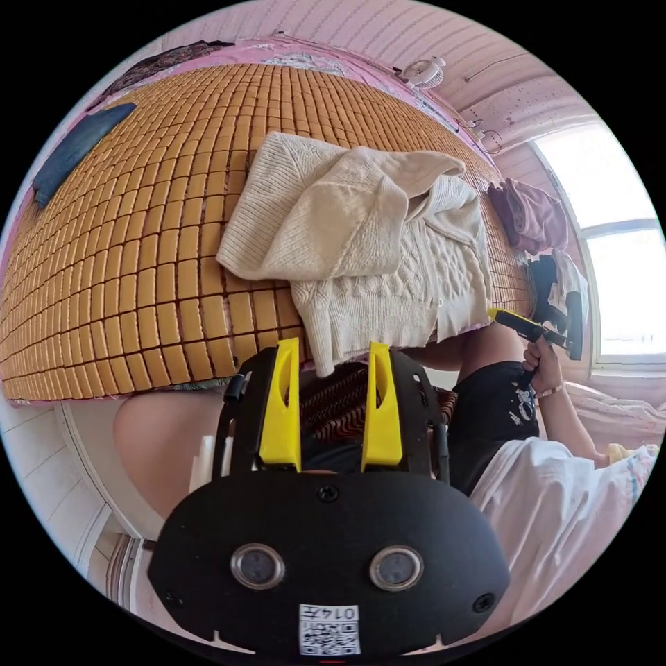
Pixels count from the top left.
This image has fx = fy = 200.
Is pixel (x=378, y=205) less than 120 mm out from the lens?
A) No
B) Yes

A)

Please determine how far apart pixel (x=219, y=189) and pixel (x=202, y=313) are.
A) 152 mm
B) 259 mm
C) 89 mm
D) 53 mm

A)

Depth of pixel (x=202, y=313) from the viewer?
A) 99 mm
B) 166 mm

B)

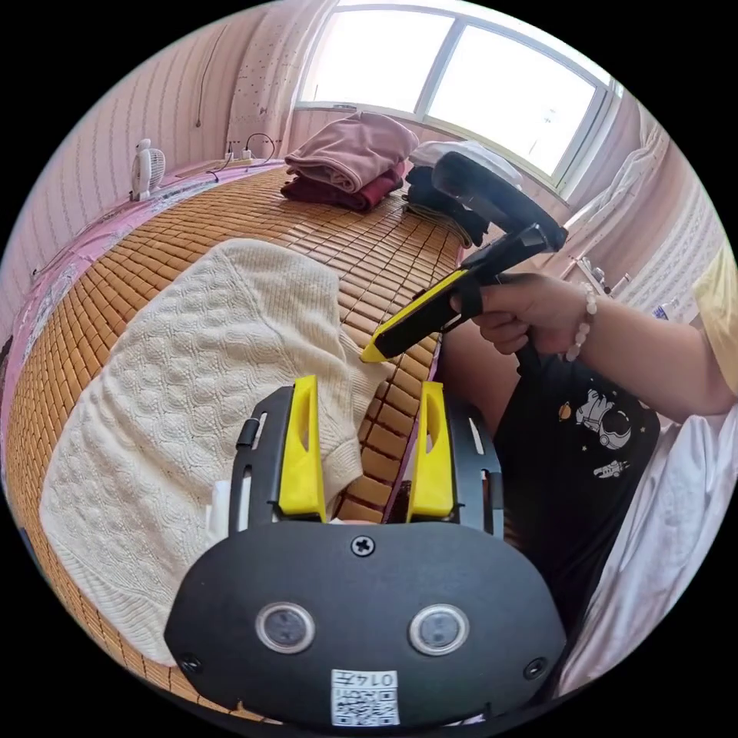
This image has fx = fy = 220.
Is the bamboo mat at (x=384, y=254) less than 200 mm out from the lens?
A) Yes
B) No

B)

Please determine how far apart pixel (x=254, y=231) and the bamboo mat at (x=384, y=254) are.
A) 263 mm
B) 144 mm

A)

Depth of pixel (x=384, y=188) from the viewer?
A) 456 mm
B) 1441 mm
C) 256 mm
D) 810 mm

A)

